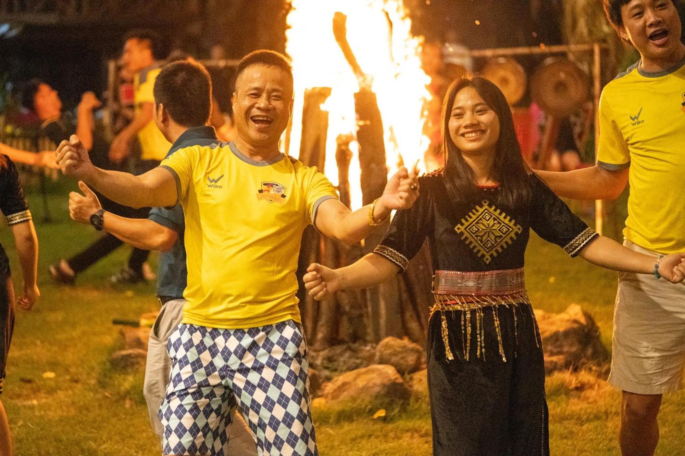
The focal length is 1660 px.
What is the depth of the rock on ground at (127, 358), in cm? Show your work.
Endpoints: (109, 360), (146, 357)
Actual size ≈ 27.7 cm
Size in pixels = √((146 - 109)² + (360 - 357)²) = 37 px
Depth = focal length · actual size / size in pixels = 1660 · 27.7 / 37 = 1242.8 cm
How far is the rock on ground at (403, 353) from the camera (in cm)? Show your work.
Endpoints: (374, 356), (425, 356)
Actual size ≈ 33.6 cm
Size in pixels = 425 - 374 = 51 px
Depth = focal length · actual size / size in pixels = 1660 · 33.6 / 51 = 1093.6 cm
